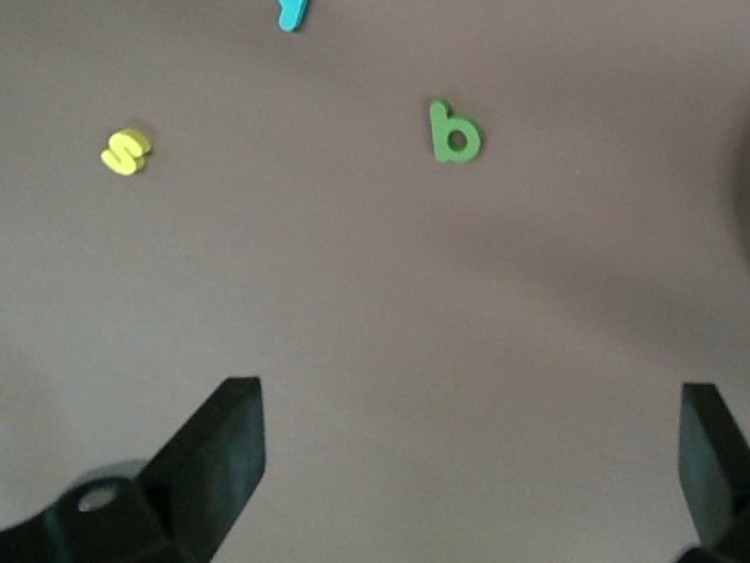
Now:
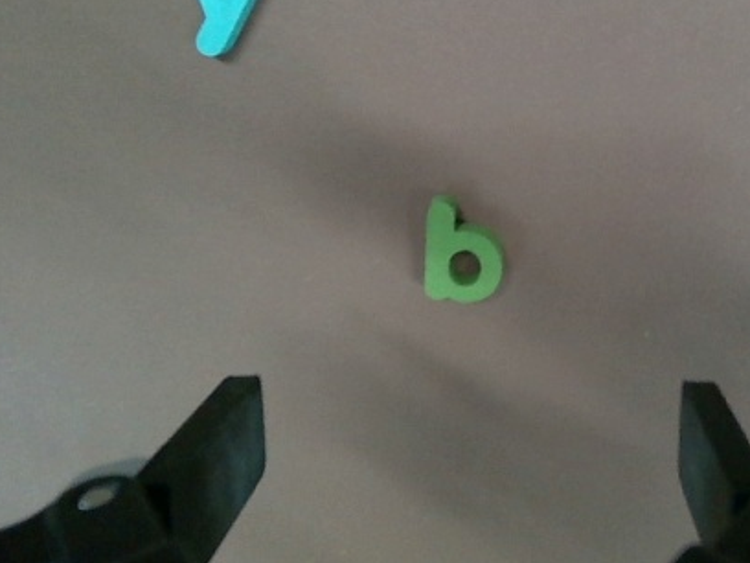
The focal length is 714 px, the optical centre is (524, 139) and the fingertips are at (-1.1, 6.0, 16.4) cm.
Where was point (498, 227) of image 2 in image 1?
[475, 113]
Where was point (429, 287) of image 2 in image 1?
[438, 156]
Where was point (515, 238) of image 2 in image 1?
[487, 118]
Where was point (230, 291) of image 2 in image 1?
[319, 173]
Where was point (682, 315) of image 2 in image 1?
[597, 157]
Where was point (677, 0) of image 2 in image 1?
out of view
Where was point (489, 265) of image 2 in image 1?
[472, 137]
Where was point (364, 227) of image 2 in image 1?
[394, 123]
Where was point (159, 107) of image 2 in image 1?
[262, 65]
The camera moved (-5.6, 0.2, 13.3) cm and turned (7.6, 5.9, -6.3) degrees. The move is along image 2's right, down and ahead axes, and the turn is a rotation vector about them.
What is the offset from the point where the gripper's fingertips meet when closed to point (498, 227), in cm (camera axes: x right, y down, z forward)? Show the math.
Same point in image 1: (475, 113)
Lens distortion: small
With the camera's turn undone = (475, 113) rotated by (-7.6, -5.9, 6.3) degrees = (398, 199)
Parallax in x = 398 - 498 = -100 px
Pixels from centre = 398 - 524 = -126 px
Depth = (focal length * move right - pixels from centre * move ahead) / parallax = (714 * (-5.6) - (-126) * 13.3) / (-100) = (-3998.4 - (-1675.8)) / (-100) = -2322.6 / (-100) = 23.2 cm
Right of the camera = (x - centre x) * depth / focal length = (498 - 524) * 23.2 / 714 = -0.8 cm
Down from the camera = (y - centre y) * depth / focal length = (227 - 139) * 23.2 / 714 = 2.9 cm
Offset = (right, down, depth) - fingertips = (-0.8, 2.9, 23.2) - (-1.1, 6.0, 16.4) = (0.3, -3.1, 6.8) cm
Would the fingertips close on that exact spot? no
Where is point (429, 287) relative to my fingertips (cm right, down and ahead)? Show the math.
Same point in image 1: (438, 156)
Lens distortion: small
With the camera's turn undone = (438, 156) rotated by (-7.6, -5.9, 6.3) degrees = (354, 239)
Parallax in x = 354 - 429 = -75 px
Pixels from centre = 354 - 524 = -170 px
Depth = (focal length * move right - pixels from centre * move ahead) / parallax = (714 * (-5.6) - (-170) * 13.3) / (-75) = (-3998.4 - (-2261)) / (-75) = -1737.4 / (-75) = 23.2 cm
Right of the camera = (x - centre x) * depth / focal length = (429 - 524) * 23.2 / 714 = -3.1 cm
Down from the camera = (y - centre y) * depth / focal length = (287 - 139) * 23.2 / 714 = 4.8 cm
Offset = (right, down, depth) - fingertips = (-3.1, 4.8, 23.2) - (-1.1, 6.0, 16.4) = (-2.0, -1.2, 6.8) cm
Would the fingertips close on that exact spot? no
